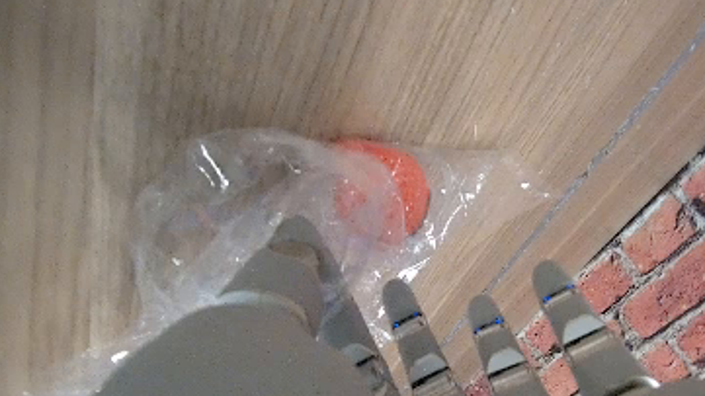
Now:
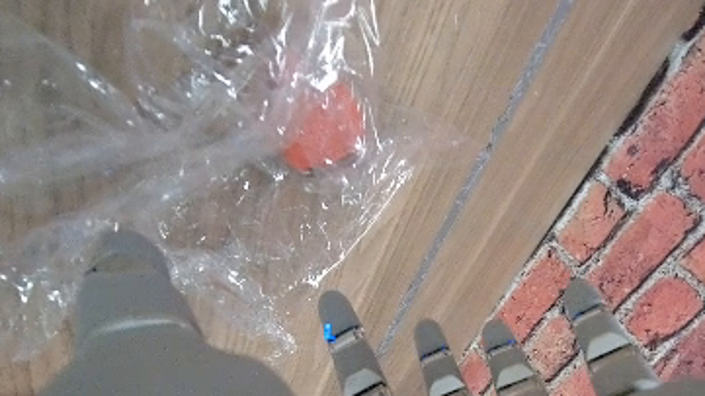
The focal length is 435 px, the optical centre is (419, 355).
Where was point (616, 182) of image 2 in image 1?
[691, 200]
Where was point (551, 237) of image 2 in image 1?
[616, 243]
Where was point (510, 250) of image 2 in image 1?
[577, 255]
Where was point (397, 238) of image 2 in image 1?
[487, 251]
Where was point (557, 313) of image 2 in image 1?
[611, 317]
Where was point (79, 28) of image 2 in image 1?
[318, 123]
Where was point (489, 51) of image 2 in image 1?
[608, 99]
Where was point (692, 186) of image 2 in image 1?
out of view
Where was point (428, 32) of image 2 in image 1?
[564, 91]
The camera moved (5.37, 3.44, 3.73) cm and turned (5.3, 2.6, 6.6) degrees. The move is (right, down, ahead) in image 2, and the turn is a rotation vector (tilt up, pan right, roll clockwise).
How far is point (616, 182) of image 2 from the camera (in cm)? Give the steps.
Same point in image 1: (691, 200)
Lens distortion: small, but non-square pixels can throw off triangulation
Depth ≈ 54.5 cm
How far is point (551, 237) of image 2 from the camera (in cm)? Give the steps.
Same point in image 1: (616, 243)
Lens distortion: small, but non-square pixels can throw off triangulation
Depth ≈ 60.8 cm
